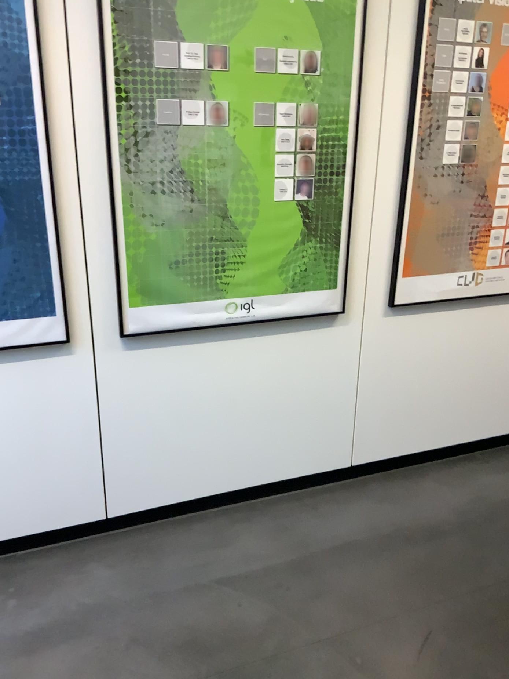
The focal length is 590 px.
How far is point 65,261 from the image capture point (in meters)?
1.95

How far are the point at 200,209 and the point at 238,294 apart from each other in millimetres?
356

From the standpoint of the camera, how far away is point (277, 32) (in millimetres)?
1960

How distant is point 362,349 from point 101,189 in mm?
1266

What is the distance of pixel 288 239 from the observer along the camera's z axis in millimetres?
2218

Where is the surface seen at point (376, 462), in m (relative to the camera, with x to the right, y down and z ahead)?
(0.58, 0.58, 2.79)

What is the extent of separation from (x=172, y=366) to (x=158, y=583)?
0.79 meters

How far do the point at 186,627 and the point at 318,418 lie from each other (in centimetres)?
101

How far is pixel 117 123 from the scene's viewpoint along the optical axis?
187cm

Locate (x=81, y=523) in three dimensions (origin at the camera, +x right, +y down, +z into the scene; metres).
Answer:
(-0.68, 0.72, 2.31)

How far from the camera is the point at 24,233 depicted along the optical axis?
73.4 inches

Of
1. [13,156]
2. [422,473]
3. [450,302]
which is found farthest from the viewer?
[422,473]

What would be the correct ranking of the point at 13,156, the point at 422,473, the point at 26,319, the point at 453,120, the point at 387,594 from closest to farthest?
the point at 13,156, the point at 26,319, the point at 387,594, the point at 453,120, the point at 422,473

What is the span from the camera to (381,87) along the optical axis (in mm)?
2186

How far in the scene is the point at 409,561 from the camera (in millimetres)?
2254

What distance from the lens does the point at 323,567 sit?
2215 mm

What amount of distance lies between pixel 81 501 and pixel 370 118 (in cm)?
184

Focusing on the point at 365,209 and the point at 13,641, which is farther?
the point at 365,209

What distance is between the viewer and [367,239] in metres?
2.36

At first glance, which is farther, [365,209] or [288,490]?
[288,490]

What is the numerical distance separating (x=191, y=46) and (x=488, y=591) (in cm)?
213

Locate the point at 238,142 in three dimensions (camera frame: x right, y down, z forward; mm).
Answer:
(-56, -680, 2025)
